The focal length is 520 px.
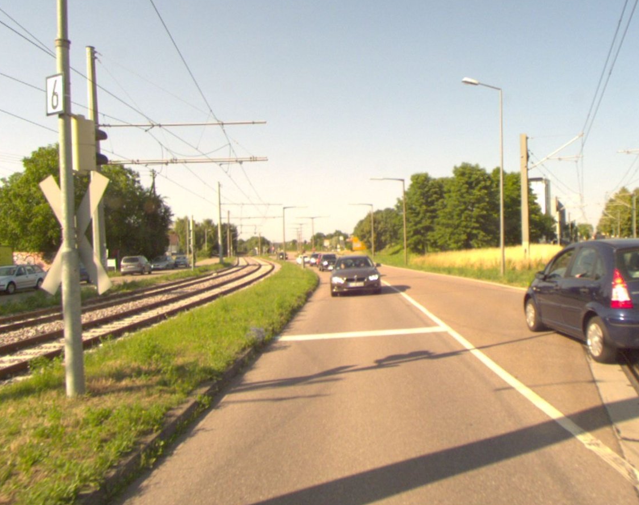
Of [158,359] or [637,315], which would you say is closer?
[637,315]

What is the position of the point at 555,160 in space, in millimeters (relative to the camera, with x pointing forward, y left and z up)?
(25988, -12494, 4822)

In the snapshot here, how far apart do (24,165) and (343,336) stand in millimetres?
57567

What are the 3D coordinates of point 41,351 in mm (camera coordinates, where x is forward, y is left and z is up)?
(10993, 5477, -1992)

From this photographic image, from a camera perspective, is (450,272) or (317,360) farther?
(450,272)

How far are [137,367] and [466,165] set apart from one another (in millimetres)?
54266

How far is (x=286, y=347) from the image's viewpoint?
9.50m

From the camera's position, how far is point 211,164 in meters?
24.2

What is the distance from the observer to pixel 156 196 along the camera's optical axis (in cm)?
6416

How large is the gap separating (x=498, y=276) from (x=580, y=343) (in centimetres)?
1613

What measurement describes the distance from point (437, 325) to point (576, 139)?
1958 centimetres

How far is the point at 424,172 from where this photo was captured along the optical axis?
63.8m

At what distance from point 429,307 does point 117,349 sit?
8185mm

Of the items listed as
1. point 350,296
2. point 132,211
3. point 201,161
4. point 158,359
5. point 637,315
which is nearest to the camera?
point 637,315

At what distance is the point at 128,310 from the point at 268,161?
9.78 meters

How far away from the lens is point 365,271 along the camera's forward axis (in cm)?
1827

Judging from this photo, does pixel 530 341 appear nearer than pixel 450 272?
Yes

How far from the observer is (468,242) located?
5656cm

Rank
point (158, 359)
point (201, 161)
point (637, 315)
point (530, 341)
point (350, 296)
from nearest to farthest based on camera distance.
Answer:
point (637, 315), point (158, 359), point (530, 341), point (350, 296), point (201, 161)

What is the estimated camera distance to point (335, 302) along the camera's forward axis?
17311 mm

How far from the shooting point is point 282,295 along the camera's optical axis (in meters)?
17.9

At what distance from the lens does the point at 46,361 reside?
10003 millimetres

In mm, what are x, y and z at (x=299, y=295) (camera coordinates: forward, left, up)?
(17430, 552, -1428)
